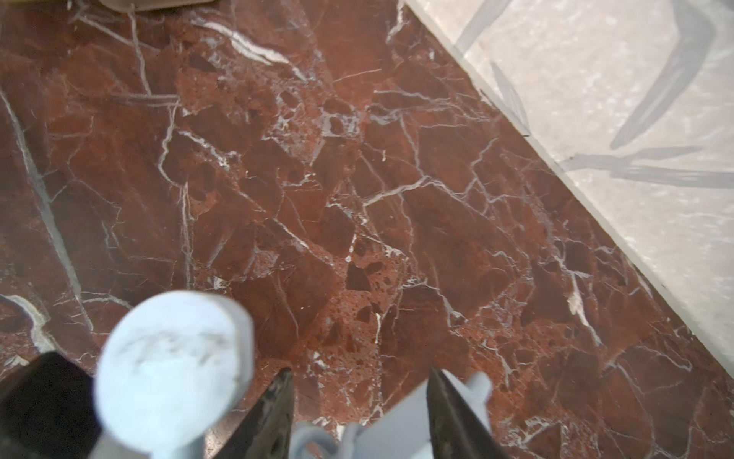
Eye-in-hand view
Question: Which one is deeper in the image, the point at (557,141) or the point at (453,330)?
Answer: point at (557,141)

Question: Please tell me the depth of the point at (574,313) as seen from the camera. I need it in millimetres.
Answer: 306

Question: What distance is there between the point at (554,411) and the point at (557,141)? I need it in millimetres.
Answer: 304

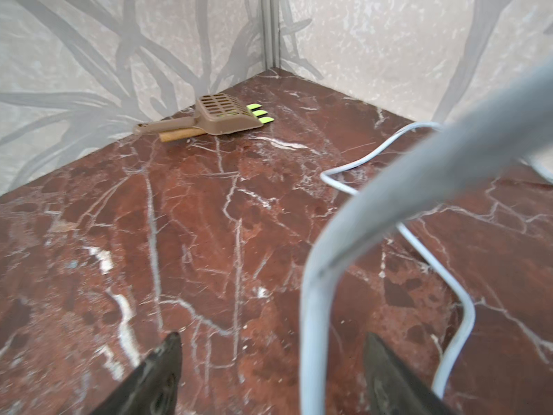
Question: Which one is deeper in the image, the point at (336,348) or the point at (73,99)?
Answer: point at (73,99)

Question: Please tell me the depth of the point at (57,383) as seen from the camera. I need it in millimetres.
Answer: 189

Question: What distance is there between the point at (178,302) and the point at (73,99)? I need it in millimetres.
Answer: 376

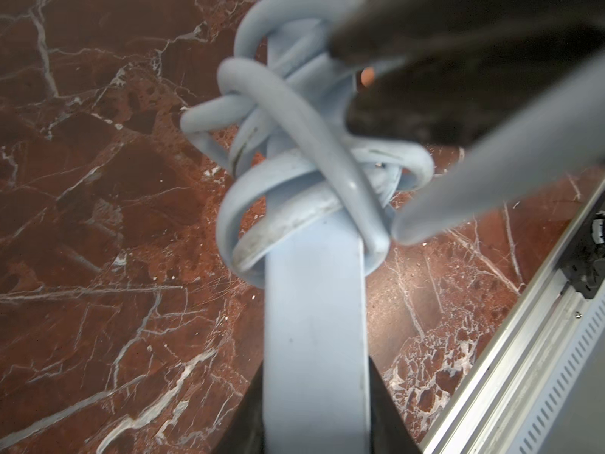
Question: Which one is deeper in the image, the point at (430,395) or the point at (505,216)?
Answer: point at (505,216)

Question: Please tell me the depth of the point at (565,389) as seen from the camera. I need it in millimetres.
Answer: 323

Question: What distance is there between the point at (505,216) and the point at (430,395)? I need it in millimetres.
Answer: 248

